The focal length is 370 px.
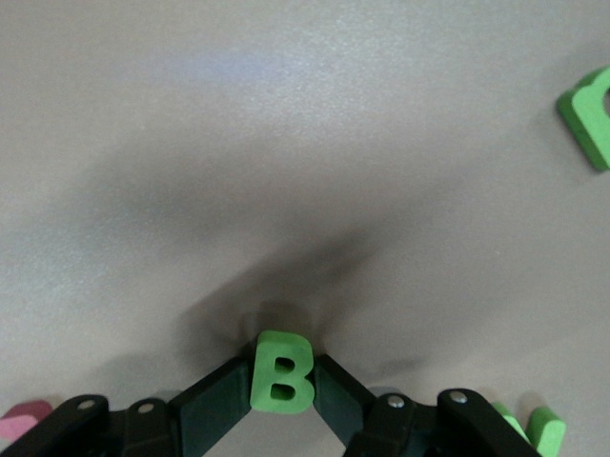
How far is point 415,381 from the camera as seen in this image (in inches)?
5.80

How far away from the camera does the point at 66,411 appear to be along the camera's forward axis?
10.0 centimetres

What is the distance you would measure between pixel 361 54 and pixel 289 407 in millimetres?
131

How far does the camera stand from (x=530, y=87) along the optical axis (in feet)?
0.415

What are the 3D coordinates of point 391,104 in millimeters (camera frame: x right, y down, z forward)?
(29, -43, 125)

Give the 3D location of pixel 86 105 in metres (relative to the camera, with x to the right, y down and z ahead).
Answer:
(-0.074, -0.042, 0.122)

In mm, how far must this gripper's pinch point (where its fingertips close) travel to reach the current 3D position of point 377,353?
45

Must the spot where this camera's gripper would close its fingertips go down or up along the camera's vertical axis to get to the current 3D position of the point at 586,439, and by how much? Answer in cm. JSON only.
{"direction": "down", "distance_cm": 3.1}

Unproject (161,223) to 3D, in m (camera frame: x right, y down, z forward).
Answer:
(-0.051, -0.002, 0.129)

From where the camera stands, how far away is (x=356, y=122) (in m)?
0.125

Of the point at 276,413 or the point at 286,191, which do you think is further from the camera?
the point at 276,413

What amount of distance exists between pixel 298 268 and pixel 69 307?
0.087m

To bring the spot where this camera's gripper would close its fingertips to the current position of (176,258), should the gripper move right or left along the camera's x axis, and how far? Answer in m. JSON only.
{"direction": "left", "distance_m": 0.036}

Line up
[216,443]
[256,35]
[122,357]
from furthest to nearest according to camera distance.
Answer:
[122,357], [256,35], [216,443]

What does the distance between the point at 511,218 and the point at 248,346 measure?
11.1 centimetres

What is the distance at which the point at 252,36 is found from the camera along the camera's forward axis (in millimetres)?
119

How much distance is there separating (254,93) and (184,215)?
0.048m

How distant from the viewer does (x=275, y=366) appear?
139 millimetres

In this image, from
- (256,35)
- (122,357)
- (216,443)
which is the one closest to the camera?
(216,443)

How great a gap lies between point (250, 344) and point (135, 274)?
0.050 meters

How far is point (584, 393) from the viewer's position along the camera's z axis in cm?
15.3

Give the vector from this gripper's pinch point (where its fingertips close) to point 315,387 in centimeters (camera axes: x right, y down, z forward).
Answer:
(1.4, 0.1, -2.3)

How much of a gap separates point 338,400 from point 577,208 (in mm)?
112

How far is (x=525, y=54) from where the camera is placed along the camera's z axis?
124mm

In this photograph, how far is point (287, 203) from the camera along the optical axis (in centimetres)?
12.9

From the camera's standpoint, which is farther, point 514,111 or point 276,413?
point 276,413
